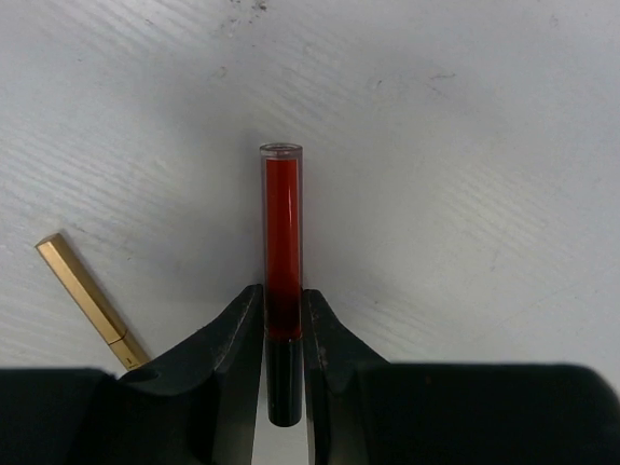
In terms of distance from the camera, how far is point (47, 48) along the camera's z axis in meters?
0.111

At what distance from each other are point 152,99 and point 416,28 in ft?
0.265

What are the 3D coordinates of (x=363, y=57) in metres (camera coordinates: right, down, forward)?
(0.016, -0.052, 0.128)

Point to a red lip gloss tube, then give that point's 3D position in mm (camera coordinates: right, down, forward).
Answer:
[280,236], at (-9, 1, 125)

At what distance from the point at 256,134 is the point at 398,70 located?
4.8 centimetres

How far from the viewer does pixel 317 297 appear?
13.1 centimetres

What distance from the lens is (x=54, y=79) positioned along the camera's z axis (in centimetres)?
11.4

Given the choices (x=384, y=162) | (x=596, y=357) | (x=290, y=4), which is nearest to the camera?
(x=290, y=4)

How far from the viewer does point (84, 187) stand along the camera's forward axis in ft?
0.408

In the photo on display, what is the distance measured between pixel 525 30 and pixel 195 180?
0.114m

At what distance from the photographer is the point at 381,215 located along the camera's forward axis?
0.147 metres

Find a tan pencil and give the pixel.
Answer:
(84, 295)

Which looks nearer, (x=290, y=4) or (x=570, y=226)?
(x=290, y=4)

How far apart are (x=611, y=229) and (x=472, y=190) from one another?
0.066m

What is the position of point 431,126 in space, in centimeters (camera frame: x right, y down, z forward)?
(4.0, -3.4, 14.0)

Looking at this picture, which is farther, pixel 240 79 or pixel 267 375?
pixel 267 375

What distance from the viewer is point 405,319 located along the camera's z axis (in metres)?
0.163

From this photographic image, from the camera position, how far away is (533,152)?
0.492 ft

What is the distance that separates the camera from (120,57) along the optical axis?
4.54 inches
